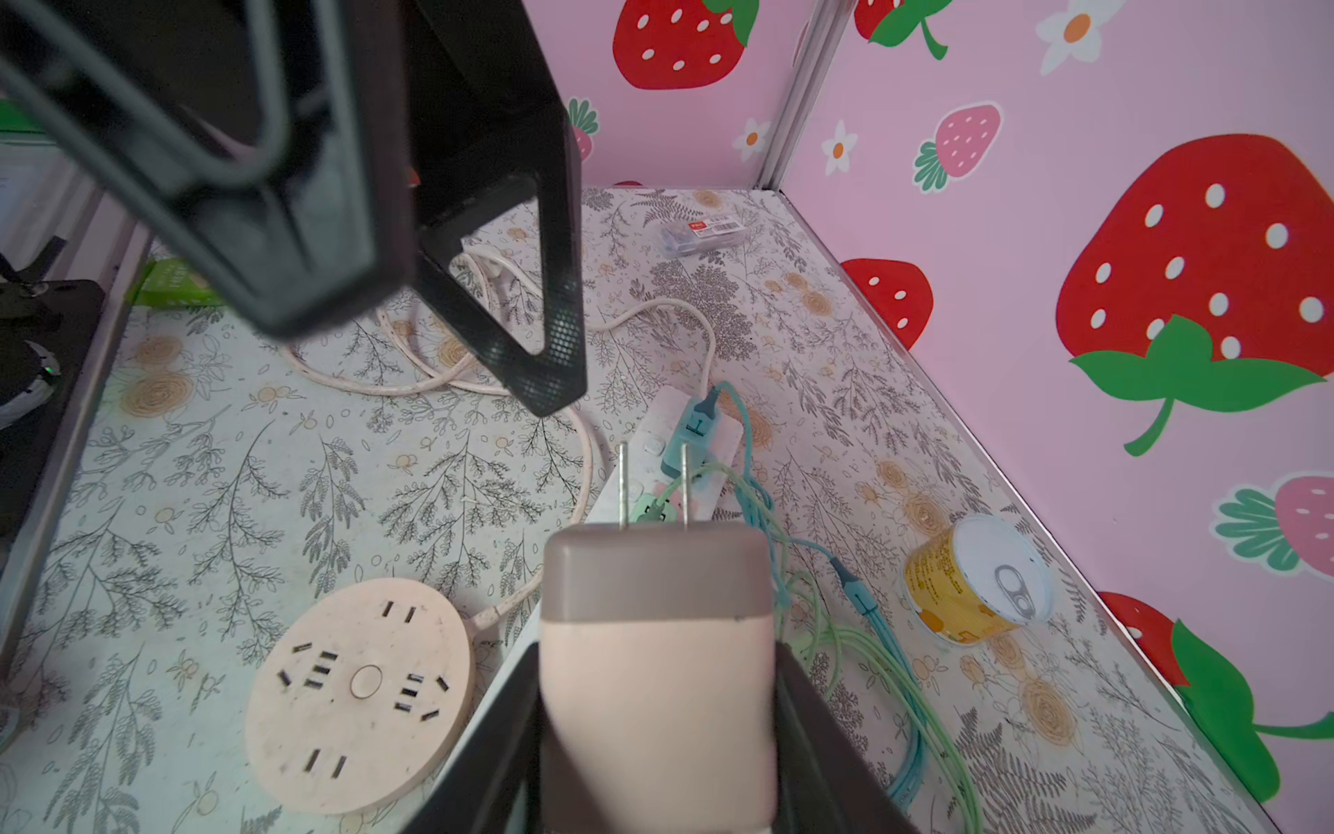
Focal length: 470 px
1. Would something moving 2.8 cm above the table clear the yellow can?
no
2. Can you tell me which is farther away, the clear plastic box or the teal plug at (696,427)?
The clear plastic box is further away.
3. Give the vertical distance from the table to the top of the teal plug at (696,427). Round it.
It reaches 10 cm.
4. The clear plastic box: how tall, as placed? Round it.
I'd say 2 cm.
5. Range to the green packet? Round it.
37 cm from the camera.
